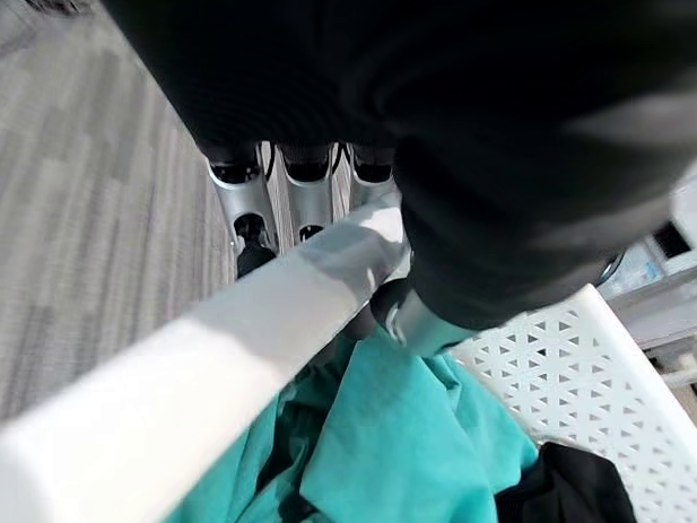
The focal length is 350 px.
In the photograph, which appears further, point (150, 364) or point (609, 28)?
point (150, 364)

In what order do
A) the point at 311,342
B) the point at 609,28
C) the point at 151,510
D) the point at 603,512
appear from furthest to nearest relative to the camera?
the point at 603,512
the point at 311,342
the point at 151,510
the point at 609,28

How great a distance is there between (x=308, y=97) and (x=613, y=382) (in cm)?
22.6

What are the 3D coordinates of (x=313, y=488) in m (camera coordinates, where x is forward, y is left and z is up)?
(0.125, 0.013, -0.084)

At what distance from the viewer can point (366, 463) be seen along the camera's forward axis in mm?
132

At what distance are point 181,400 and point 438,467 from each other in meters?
0.112

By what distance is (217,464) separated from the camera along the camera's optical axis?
0.393 ft

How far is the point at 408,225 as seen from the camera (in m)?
0.073

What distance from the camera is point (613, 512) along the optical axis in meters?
0.189

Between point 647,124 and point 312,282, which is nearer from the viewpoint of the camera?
point 647,124

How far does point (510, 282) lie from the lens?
2.67 inches

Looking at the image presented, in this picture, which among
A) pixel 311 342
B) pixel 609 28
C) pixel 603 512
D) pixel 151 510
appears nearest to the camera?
pixel 609 28

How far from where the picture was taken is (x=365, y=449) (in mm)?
134

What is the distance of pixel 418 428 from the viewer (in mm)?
139

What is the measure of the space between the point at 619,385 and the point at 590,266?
0.186 meters

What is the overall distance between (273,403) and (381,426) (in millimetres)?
45

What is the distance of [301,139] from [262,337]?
48mm

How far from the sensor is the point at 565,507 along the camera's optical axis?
18.3 centimetres

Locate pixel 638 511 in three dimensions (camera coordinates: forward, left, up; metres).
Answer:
(0.210, -0.184, -0.158)

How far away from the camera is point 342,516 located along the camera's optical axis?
0.124 m

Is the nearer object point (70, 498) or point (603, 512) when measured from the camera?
point (70, 498)

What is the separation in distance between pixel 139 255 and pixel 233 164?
0.685 m

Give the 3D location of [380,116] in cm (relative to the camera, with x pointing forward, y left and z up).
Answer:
(6.3, -0.5, 2.5)
